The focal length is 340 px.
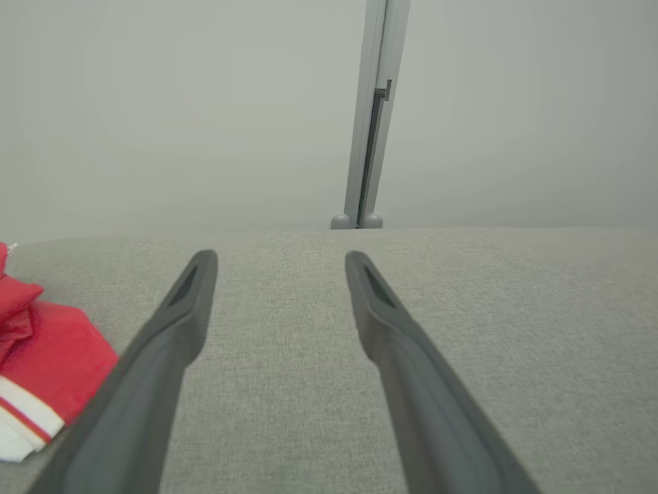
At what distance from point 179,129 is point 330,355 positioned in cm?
52.2

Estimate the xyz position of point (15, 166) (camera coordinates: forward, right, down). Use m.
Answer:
(0.562, -0.599, -0.154)

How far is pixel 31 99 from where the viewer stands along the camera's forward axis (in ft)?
1.671

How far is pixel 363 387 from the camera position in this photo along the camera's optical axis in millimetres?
211

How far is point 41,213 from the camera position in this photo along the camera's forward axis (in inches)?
24.26

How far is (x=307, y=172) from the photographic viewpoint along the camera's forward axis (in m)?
0.650

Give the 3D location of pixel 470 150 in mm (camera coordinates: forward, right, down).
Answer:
(669, 270, -185)

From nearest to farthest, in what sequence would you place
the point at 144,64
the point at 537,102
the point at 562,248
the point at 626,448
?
the point at 626,448 → the point at 562,248 → the point at 144,64 → the point at 537,102

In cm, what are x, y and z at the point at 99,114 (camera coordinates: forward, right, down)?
(53.9, -40.5, -23.5)

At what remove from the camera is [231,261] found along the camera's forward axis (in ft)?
1.074

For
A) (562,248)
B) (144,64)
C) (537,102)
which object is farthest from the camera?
(537,102)

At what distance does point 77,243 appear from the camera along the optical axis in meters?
0.356

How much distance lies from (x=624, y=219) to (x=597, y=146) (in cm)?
21.0

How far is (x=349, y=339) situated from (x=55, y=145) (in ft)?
2.153

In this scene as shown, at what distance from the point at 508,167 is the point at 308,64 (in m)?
0.439

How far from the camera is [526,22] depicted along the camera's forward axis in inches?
22.04

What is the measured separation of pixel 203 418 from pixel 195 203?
54.0 cm

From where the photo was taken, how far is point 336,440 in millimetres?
182

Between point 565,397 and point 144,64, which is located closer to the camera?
point 565,397

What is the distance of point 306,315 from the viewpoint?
260 mm

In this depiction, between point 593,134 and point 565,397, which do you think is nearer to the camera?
point 565,397

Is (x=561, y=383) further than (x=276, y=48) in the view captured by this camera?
No

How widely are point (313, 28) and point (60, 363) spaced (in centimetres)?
55.8
